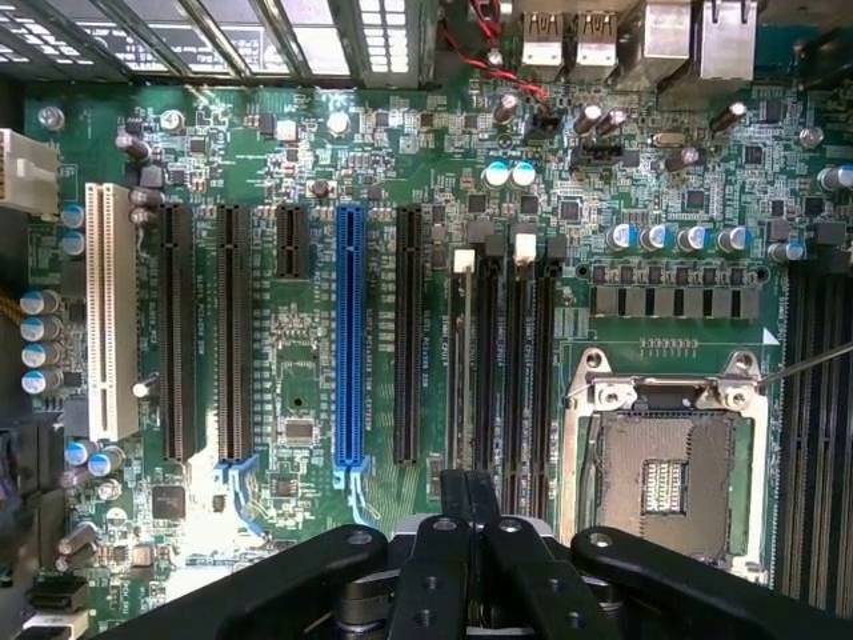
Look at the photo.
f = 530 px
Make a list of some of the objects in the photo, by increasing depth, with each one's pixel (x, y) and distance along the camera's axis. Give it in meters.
- white plastic connector: [28, 168], 0.166 m
- white plastic connector: [525, 244], 0.172 m
- white expansion slot: [111, 235], 0.172 m
- silver capacitor: [139, 196], 0.175 m
- silver capacitor: [131, 146], 0.176 m
- black expansion slot: [492, 251], 0.177 m
- white plastic connector: [464, 260], 0.177 m
- black expansion slot: [233, 222], 0.178 m
- black expansion slot: [176, 298], 0.180 m
- silver capacitor: [64, 564], 0.180 m
- black expansion slot: [293, 231], 0.181 m
- blue expansion slot: [351, 239], 0.182 m
- black expansion slot: [409, 255], 0.182 m
- silver capacitor: [651, 239], 0.184 m
- silver capacitor: [736, 239], 0.184 m
- silver capacitor: [692, 239], 0.185 m
- black expansion slot: [547, 279], 0.185 m
- silver capacitor: [833, 179], 0.185 m
- white plastic connector: [68, 619], 0.187 m
- silver capacitor: [85, 534], 0.188 m

